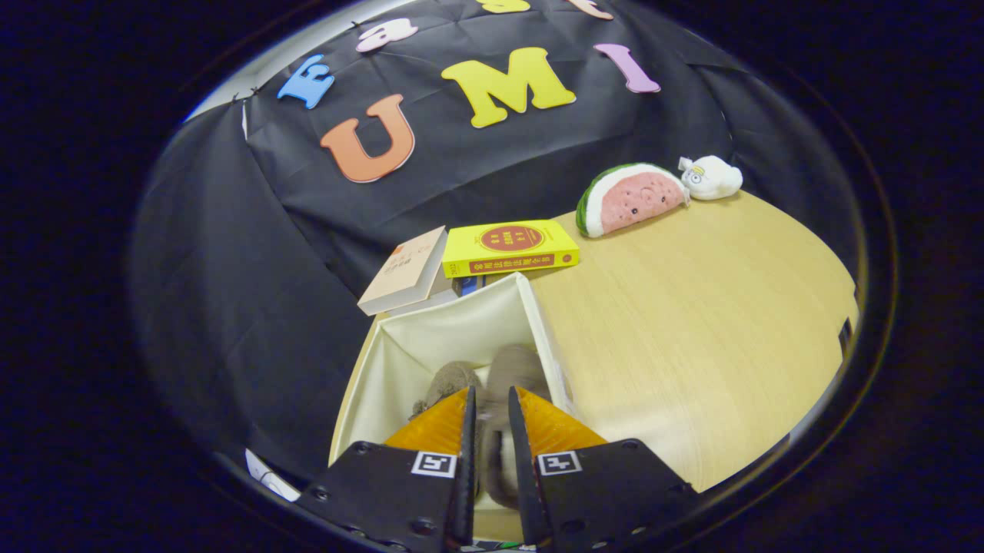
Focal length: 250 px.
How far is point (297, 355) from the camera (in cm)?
61.0
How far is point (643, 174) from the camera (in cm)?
43.5
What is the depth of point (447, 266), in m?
0.470
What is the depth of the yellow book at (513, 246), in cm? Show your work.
Real size: about 26.9 cm
Endpoints: (444, 253), (573, 241)
Apparent size = sqrt((573 - 444)^2 + (253 - 241)^2) = 130 px
Depth = focal length * real size / apparent size = 250 * 26.9 / 130 = 51.7 cm
